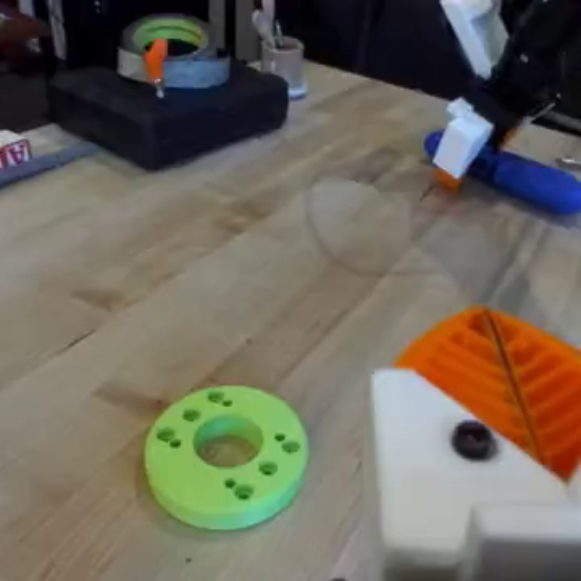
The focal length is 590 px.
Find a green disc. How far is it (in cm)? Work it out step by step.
Location: (225, 446)
Opposite edges: (146, 457), (307, 457)
Size in the image = 307 - 146 = 161 px
Actual size ≈ 8.6 cm
Depth = focal length · actual size / size in the image = 590 · 8.6 / 161 = 31.5 cm
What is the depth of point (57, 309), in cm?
42.9
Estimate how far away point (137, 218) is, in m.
0.542
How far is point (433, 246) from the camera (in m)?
0.570
